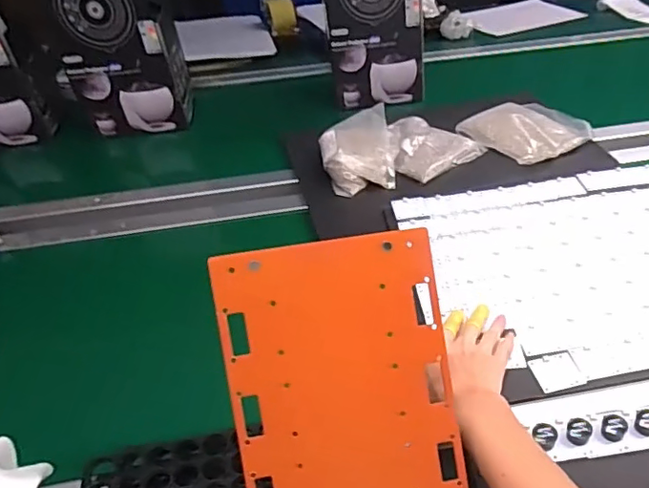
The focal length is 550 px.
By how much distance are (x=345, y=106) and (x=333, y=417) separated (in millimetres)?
807

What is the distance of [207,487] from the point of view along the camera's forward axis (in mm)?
453

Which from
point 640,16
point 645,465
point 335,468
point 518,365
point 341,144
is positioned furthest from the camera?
point 640,16

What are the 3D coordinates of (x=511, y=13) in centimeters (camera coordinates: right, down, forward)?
(47.3, -56.4, 140.4)

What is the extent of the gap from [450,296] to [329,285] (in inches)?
10.85

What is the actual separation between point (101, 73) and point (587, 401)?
939 millimetres

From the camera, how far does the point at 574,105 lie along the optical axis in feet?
8.577

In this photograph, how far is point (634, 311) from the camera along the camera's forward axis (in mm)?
586

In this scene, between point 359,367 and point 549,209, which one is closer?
point 359,367

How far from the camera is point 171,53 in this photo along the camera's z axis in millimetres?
1076

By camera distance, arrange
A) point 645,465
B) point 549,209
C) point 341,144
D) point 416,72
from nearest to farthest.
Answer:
point 645,465
point 549,209
point 341,144
point 416,72

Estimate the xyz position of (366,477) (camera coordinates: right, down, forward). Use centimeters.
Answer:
(3.2, 17.3, 39.2)

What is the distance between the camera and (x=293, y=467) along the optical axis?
1.287 ft

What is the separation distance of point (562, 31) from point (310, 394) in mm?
1282

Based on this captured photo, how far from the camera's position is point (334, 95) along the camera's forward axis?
1.099 meters

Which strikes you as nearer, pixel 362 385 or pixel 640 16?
pixel 362 385

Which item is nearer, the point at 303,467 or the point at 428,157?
the point at 303,467

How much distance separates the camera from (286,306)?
0.406m

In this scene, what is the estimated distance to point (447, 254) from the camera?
69.7cm

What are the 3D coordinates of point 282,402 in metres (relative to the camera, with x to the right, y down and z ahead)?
(-0.029, 0.116, 0.399)

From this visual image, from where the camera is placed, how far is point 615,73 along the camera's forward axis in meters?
2.463

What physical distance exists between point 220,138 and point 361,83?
0.293 meters

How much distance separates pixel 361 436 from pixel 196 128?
869 millimetres
